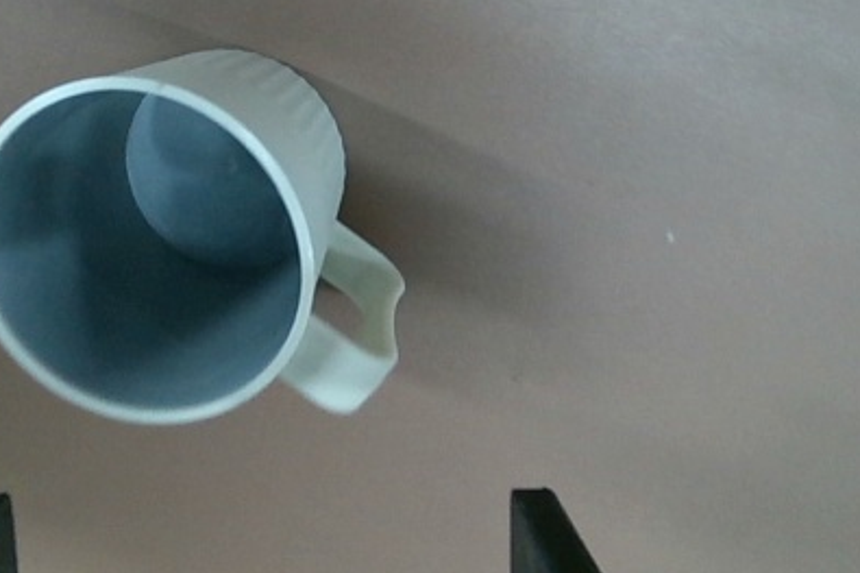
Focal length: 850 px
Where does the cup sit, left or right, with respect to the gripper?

left

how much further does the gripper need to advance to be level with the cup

around 124 mm

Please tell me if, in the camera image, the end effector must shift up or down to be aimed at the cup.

up

